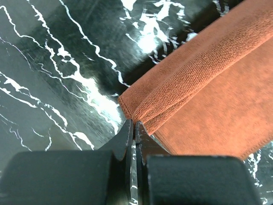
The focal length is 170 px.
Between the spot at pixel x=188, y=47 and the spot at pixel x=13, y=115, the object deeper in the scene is the spot at pixel x=13, y=115.
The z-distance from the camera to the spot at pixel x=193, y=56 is 14.9 cm.
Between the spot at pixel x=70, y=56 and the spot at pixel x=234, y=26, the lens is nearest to the spot at pixel x=234, y=26.
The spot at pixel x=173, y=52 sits 17.2 cm from the camera.
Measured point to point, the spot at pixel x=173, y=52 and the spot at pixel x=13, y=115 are 19.7 cm apart.
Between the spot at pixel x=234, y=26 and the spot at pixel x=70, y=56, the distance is 16.4 cm.
